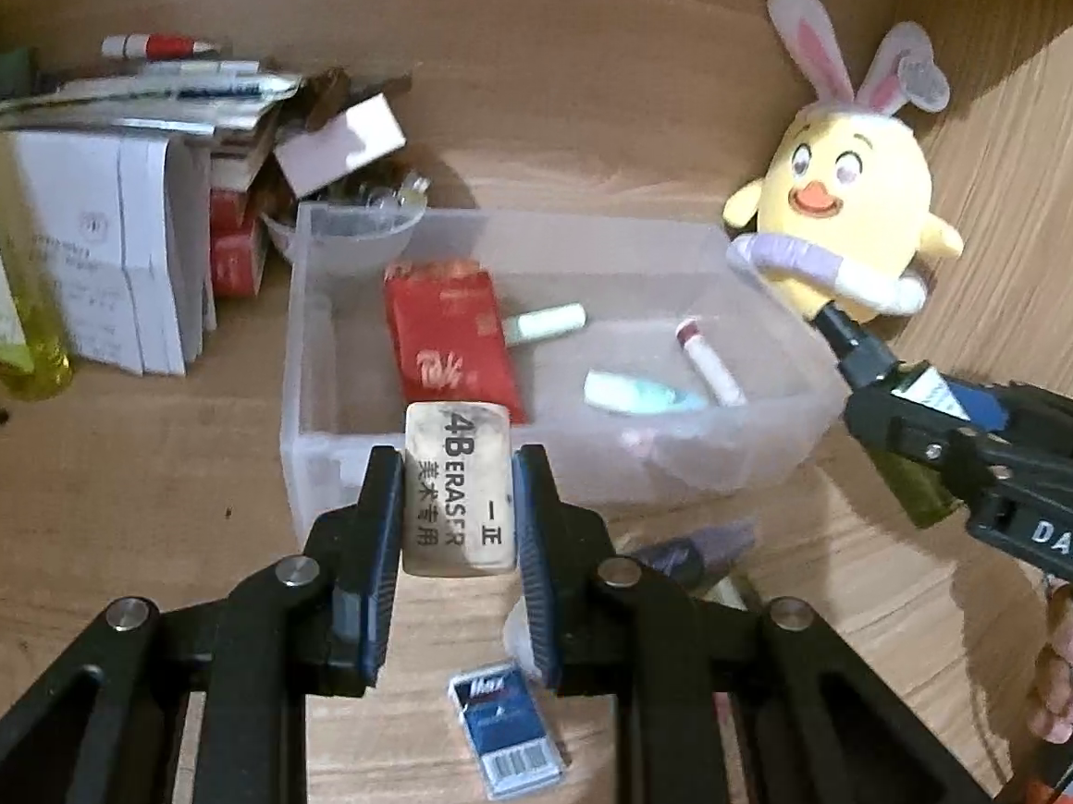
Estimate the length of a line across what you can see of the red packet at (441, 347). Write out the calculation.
Actual size ~ 5.6 cm
Opposite edges: (396, 357), (503, 335)
Size in the image = sqrt((503 - 396)**2 + (357 - 335)**2) = 109 px
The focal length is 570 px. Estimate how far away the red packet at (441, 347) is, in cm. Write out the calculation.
Depth = focal length * actual size / size in the image = 570 * 5.6 / 109 = 29.3 cm
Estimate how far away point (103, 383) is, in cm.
26.9
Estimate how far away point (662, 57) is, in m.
0.38
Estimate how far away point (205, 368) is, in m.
0.29
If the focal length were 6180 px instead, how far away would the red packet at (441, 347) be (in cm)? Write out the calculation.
Depth = focal length * actual size / size in the image = 6180 * 5.6 / 109 = 317.5 cm
